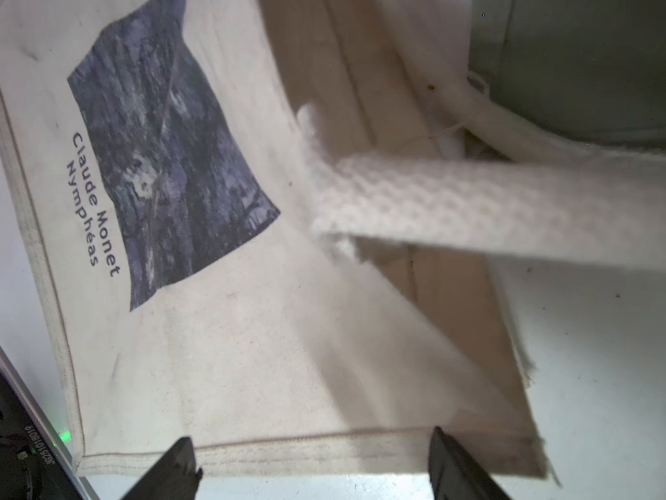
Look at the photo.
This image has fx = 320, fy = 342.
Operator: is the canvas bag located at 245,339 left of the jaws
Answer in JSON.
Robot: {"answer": true}
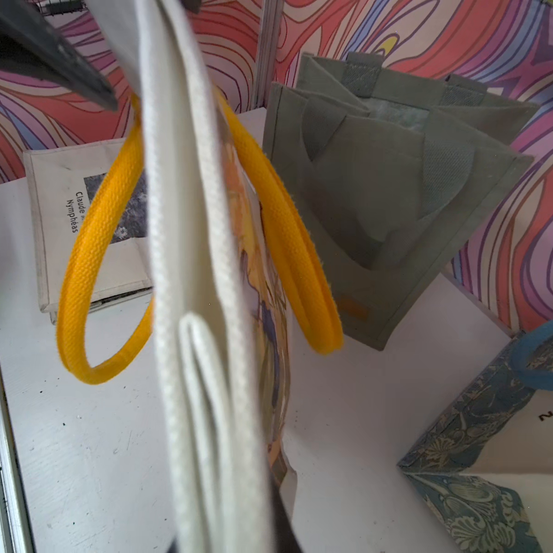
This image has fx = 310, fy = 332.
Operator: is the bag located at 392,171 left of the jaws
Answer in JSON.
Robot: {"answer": false}
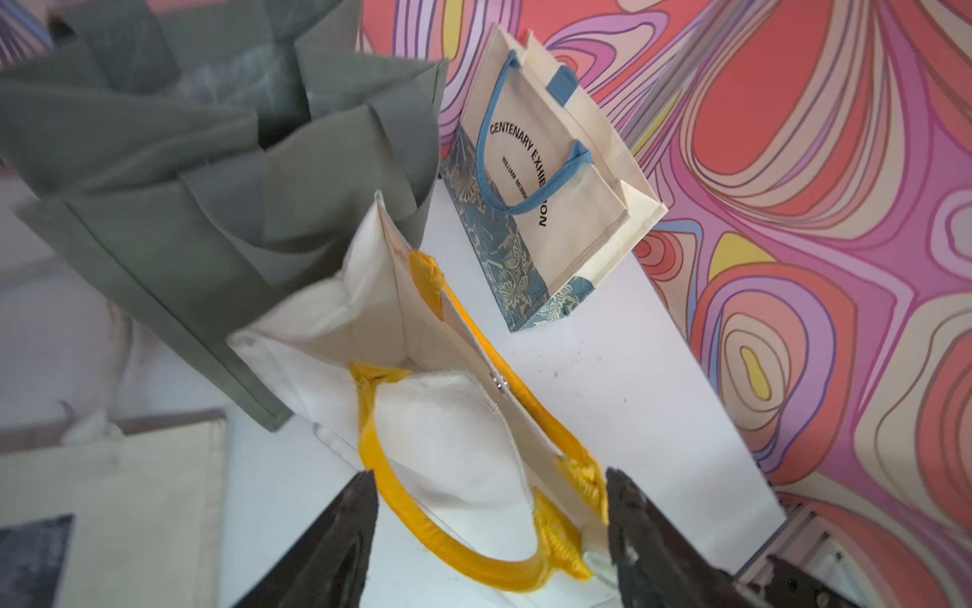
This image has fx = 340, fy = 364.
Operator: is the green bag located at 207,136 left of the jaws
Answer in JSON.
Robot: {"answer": true}
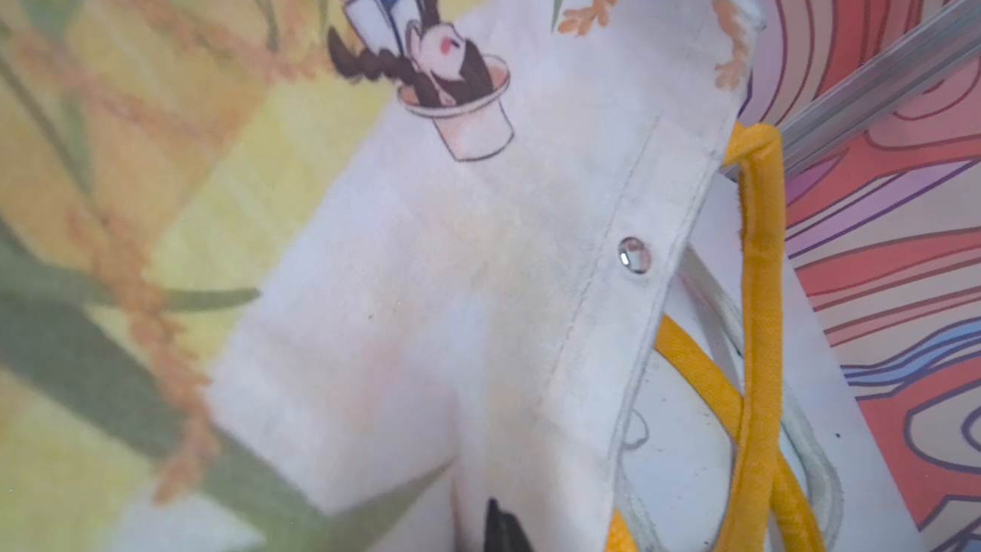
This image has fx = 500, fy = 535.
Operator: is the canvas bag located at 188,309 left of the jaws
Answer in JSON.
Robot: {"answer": true}
